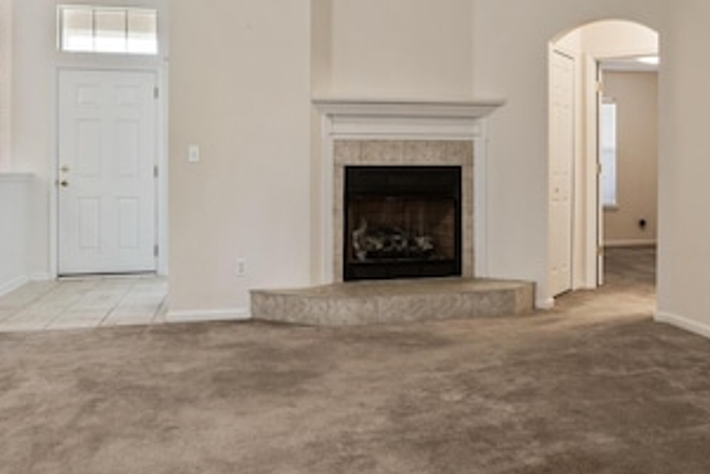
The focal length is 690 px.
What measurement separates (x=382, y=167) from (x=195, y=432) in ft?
9.33

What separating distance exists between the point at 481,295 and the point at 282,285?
146cm

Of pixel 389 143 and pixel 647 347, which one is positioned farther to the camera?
pixel 389 143

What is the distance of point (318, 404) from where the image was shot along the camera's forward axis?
3331 millimetres

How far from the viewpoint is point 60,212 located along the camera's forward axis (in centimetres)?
694

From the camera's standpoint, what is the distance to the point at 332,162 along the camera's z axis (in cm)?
530

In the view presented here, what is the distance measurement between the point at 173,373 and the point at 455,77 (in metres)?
3.11

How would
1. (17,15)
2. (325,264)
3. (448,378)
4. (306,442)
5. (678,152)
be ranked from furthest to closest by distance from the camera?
(17,15) → (325,264) → (678,152) → (448,378) → (306,442)

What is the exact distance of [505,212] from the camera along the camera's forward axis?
540cm

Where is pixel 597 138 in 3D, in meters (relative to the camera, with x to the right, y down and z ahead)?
(2.28, -0.93, 6.19)

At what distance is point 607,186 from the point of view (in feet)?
30.5

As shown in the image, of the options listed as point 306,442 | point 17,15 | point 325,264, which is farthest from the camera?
point 17,15

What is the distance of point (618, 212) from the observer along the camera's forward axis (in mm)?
9298

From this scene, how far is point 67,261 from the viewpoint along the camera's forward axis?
7041mm

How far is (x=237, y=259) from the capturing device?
16.8 feet

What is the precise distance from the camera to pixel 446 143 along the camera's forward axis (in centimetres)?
543

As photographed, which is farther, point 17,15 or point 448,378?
point 17,15

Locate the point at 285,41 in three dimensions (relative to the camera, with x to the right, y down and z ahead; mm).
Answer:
(-499, -1437, 4955)

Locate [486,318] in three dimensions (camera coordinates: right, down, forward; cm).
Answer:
(97, 58, 502)

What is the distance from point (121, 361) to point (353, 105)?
235 centimetres

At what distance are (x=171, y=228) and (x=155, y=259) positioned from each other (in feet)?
7.66

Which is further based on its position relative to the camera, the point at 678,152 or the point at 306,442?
the point at 678,152

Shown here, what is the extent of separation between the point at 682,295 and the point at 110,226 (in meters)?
5.29
